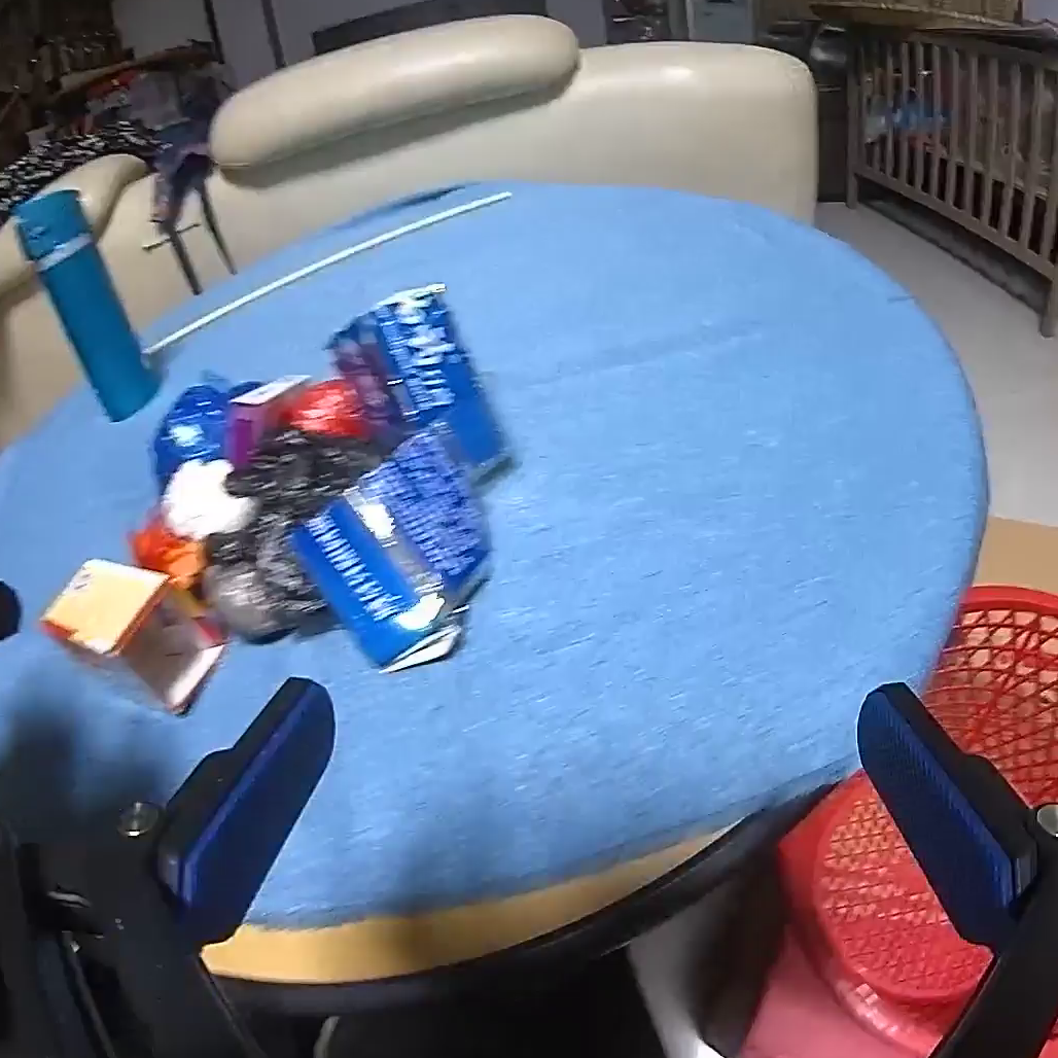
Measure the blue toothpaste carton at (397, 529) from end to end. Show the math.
True size ≈ 7.0 cm
Edge pixels: (359, 481), (463, 614)
Size in pixels = √((463 - 359)² + (614 - 481)²) = 169 px
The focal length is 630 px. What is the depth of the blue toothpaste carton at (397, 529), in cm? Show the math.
Depth = focal length × true size / size in pixels = 630 × 7.0 / 169 = 26.1 cm
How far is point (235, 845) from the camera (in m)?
0.06
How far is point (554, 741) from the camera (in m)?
0.21
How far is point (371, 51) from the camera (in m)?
0.67
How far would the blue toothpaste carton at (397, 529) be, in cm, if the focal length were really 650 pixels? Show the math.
Depth = focal length × true size / size in pixels = 650 × 7.0 / 169 = 26.9 cm
